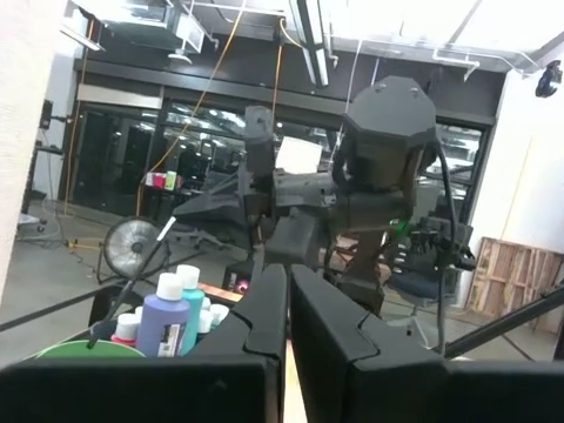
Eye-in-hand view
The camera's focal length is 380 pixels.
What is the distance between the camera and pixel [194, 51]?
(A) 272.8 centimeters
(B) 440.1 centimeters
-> (B) 440.1 centimeters
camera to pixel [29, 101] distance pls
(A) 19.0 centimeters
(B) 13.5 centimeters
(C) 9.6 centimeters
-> (B) 13.5 centimeters
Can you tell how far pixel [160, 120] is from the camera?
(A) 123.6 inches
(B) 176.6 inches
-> (B) 176.6 inches
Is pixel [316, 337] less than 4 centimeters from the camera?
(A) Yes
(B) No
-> (B) No
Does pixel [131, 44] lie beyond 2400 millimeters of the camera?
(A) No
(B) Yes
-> (B) Yes
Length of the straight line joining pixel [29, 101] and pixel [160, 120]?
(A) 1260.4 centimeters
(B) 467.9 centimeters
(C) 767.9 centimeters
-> (B) 467.9 centimeters
